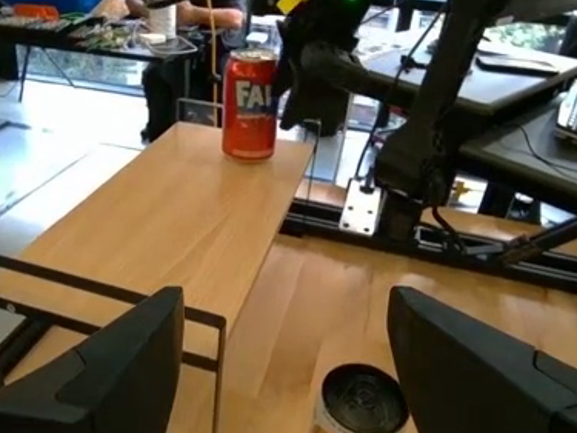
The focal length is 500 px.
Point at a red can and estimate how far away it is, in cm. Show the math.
Location: (250, 104)
Edge pixels: (249, 50), (249, 161)
Size in the image = 161 - 50 = 111 px
Actual size ≈ 12.8 cm
Distance from the camera = focal length × actual size / size in the image = 500 × 12.8 / 111 = 57.7 cm
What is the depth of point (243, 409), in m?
0.47
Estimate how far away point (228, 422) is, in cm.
46.3
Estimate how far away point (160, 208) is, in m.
0.50
